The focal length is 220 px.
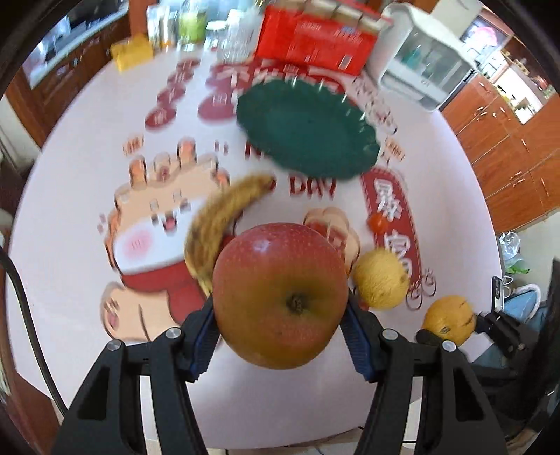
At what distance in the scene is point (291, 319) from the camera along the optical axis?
7.8 cm

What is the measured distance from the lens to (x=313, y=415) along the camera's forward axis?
0.190 m

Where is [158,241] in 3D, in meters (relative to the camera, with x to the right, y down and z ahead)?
(-0.137, 0.005, 0.218)

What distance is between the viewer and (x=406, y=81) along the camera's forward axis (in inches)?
15.02

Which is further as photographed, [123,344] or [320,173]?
[320,173]

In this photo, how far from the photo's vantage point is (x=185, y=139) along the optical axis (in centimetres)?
26.8

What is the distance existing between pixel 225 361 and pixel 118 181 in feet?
0.871

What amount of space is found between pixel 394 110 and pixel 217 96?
429 mm

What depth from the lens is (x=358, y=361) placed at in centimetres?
7.1

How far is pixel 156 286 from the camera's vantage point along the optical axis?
0.666 feet

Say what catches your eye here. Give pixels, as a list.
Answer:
- table (88, 175)

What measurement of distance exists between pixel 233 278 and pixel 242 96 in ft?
1.033

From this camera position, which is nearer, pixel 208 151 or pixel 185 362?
pixel 185 362

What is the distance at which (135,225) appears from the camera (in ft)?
0.711

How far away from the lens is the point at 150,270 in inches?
8.13

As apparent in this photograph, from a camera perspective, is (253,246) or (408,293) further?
(408,293)

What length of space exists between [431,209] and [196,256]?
39.9 cm

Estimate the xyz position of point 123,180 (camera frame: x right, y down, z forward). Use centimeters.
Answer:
(-21.2, -7.7, 22.9)
